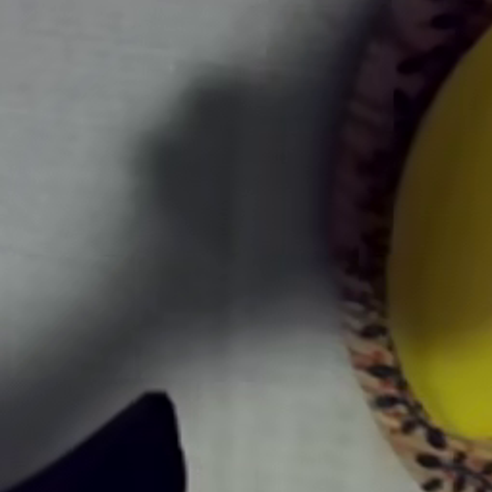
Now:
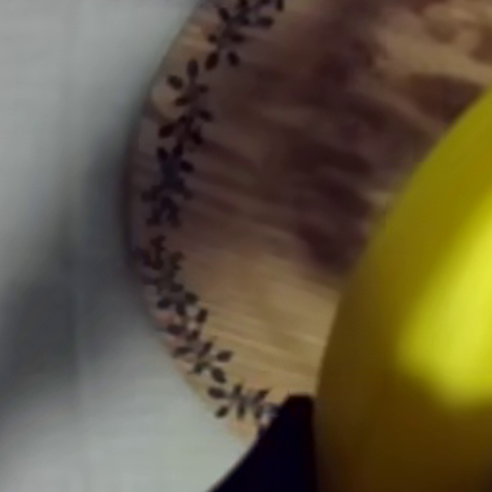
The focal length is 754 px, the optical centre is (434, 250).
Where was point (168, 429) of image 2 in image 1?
[346, 489]
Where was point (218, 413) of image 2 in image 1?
[427, 486]
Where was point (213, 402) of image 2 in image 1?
[421, 471]
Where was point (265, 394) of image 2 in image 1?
out of view
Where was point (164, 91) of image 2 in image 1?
[413, 0]
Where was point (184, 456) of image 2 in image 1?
out of view
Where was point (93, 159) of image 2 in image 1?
[279, 93]
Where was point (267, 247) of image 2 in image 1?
out of view
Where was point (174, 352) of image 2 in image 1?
[375, 400]
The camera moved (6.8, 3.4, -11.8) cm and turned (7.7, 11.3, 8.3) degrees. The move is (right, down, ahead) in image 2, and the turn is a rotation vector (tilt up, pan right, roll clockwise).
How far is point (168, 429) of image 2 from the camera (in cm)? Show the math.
Match in image 1: (346, 489)
Lens distortion: too large to triangulate
Depth by eye ≈ 34.5 cm
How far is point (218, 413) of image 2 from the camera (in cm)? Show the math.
Match in image 1: (427, 486)
Lens distortion: too large to triangulate
Depth by eye ≈ 33.9 cm
